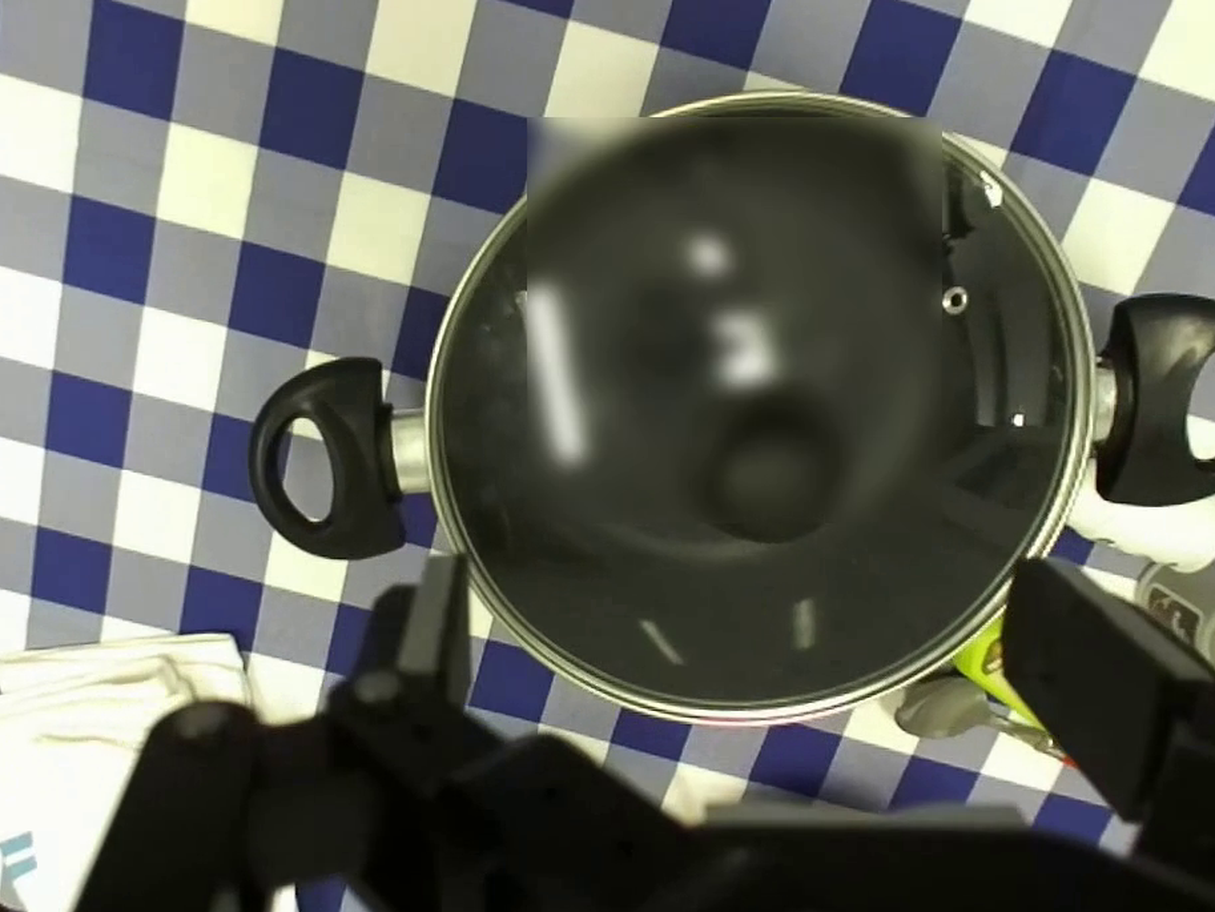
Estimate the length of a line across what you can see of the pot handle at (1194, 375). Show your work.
Physical size ≈ 7.7 cm
Endpoints: (1188, 501), (1199, 297)
Size in pixels = √((1199 - 1188)² + (501 - 297)²) = 204 px
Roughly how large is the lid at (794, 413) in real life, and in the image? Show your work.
Physical size ≈ 24.4 cm
Endpoints: (429, 397), (1076, 426)
Size in pixels = √((1076 - 429)² + (426 - 397)²) = 648 px
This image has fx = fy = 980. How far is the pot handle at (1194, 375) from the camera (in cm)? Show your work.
Distance from the camera = focal length × physical size / size in pixels = 980 × 7.7 / 204 = 37.0 cm
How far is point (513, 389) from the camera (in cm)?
37.8
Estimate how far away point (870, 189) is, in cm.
34.5
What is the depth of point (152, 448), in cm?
49.8
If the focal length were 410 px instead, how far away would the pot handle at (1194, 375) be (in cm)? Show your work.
Distance from the camera = focal length × physical size / size in pixels = 410 × 7.7 / 204 = 15.5 cm
